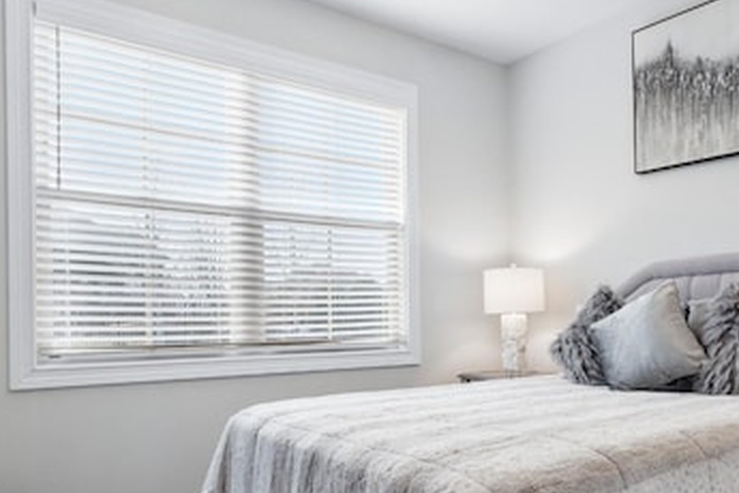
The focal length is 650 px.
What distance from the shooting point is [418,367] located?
13.2 ft

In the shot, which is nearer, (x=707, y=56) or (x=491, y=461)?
(x=491, y=461)

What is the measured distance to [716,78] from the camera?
10.4 feet

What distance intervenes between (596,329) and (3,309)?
8.29 feet

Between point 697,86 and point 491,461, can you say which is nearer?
point 491,461

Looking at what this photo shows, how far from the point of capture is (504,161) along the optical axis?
15.0ft

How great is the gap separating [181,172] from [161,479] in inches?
57.7

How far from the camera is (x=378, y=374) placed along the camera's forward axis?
3.85 metres

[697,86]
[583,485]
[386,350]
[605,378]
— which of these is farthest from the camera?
[386,350]

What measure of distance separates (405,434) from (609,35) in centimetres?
304

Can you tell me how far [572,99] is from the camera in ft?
13.5

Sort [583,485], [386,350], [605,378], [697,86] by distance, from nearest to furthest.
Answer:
[583,485] → [605,378] → [697,86] → [386,350]

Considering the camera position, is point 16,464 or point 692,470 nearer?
point 692,470

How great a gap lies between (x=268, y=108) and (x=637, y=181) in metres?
2.08

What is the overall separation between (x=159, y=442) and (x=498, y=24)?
298cm

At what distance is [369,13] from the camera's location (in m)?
3.95

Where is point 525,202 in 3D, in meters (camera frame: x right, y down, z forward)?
(1.09, -0.30, 4.42)

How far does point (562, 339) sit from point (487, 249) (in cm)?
147

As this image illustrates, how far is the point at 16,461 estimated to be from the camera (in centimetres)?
288

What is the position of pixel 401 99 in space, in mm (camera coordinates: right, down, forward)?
(226, -879, 4134)

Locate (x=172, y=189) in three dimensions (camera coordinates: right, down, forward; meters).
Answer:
(-0.91, -0.25, 3.40)

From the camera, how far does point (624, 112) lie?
374cm

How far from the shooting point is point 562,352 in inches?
117
